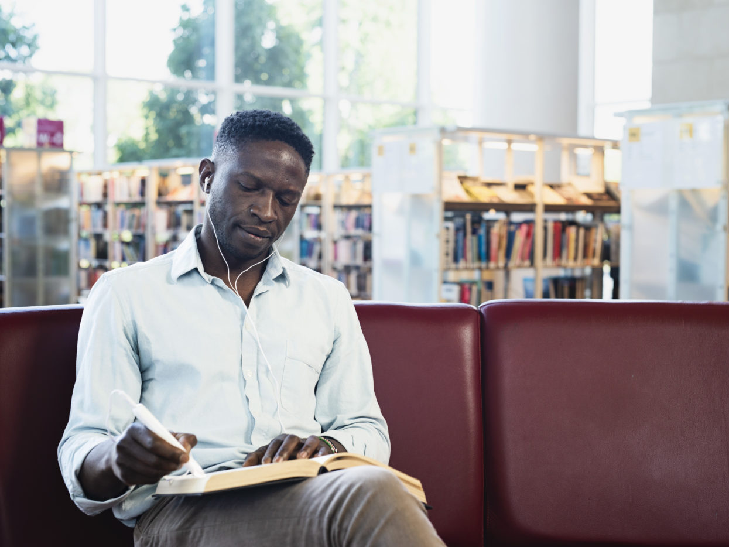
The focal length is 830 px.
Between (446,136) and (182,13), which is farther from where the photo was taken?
(182,13)

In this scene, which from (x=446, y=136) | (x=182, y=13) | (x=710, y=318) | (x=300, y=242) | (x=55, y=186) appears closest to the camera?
(x=710, y=318)

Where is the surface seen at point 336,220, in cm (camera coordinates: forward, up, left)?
(842, 54, 28)

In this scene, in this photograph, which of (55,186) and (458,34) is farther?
(458,34)

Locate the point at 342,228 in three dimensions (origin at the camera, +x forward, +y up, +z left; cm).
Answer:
(835, 45, 22)

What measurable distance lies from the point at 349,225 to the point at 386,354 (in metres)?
6.55

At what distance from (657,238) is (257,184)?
3.91 meters

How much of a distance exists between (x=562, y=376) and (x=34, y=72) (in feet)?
30.7

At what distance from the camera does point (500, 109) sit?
25.7 feet

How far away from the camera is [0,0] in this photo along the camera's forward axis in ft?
31.0

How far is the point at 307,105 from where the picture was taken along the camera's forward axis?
38.4 feet

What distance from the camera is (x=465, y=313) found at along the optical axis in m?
1.78

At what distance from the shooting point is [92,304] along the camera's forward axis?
1.45 m

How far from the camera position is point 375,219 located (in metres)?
5.77

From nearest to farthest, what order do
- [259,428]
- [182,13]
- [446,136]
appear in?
[259,428]
[446,136]
[182,13]

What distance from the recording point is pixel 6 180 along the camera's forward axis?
7151mm

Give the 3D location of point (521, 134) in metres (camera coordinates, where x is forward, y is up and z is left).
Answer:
(5.58, 0.93, -1.05)

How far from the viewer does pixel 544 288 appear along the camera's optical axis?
6.63m

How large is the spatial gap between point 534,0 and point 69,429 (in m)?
7.15

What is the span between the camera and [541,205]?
582 centimetres

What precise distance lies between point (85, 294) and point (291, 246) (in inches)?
116

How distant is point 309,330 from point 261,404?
6.6 inches

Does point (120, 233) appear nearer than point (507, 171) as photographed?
No
